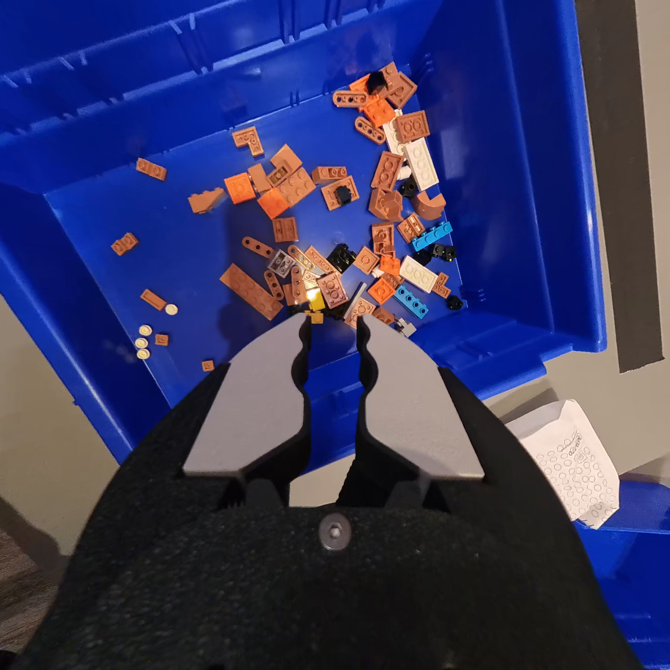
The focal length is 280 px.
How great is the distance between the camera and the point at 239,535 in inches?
1.93

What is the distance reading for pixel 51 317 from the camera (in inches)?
6.28

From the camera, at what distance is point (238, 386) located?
0.085m

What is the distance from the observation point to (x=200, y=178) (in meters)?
0.193

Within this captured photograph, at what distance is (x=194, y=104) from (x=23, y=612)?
2060mm

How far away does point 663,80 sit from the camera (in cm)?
22.2

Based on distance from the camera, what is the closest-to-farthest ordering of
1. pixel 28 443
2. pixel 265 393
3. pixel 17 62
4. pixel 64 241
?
1. pixel 265 393
2. pixel 17 62
3. pixel 64 241
4. pixel 28 443

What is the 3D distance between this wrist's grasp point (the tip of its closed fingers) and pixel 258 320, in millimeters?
97

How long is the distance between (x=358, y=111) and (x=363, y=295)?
128 mm

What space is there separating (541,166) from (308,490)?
0.956ft

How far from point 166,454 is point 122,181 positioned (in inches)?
8.11

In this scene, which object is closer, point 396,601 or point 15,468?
point 396,601

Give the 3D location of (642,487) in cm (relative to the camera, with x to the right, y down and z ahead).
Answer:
(44.3, 22.0, 40.5)

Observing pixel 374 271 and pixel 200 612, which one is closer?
pixel 200 612

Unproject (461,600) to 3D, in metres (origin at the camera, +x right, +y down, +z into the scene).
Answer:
(0.019, 0.040, 0.043)

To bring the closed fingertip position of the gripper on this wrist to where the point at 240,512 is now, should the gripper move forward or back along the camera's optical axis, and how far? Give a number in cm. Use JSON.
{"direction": "back", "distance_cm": 9.3}

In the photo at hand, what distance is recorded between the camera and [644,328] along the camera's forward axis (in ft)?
0.896

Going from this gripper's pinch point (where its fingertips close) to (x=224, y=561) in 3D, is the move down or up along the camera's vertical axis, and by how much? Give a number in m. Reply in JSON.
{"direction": "down", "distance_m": 0.045}

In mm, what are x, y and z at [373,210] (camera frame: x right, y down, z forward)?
(28, -91, 206)

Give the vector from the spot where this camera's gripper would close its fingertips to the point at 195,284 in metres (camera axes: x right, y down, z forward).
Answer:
(-0.104, -0.029, 0.064)

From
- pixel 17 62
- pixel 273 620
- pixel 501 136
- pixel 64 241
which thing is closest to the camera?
pixel 273 620

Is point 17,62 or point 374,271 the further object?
point 374,271

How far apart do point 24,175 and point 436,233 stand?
0.260 meters

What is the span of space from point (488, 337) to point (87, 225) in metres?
0.282

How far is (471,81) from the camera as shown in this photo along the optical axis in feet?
0.511

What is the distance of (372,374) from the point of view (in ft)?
0.313
